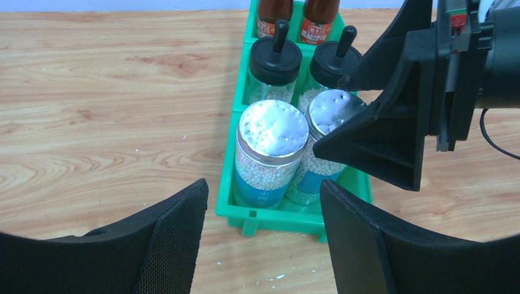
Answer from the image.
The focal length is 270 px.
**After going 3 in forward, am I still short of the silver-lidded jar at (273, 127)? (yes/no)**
No.

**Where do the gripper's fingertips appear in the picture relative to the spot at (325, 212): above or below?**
Above.

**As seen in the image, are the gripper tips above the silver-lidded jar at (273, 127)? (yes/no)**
No.

